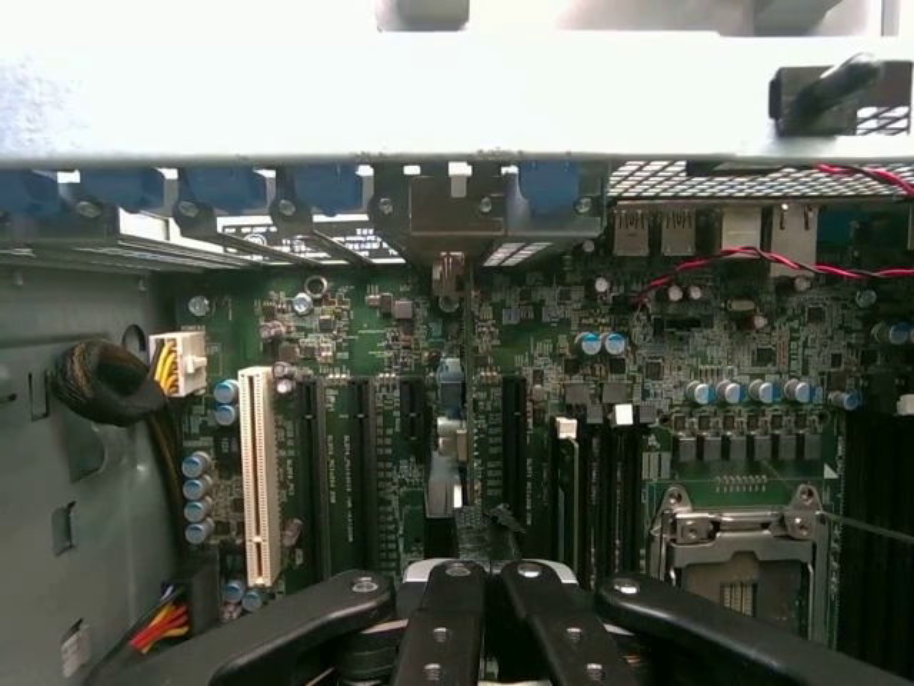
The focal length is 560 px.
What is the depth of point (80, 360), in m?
0.17
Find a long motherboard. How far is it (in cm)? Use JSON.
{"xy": [659, 432], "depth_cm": 23.1}
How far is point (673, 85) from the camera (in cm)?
7.5
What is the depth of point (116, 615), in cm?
19.5
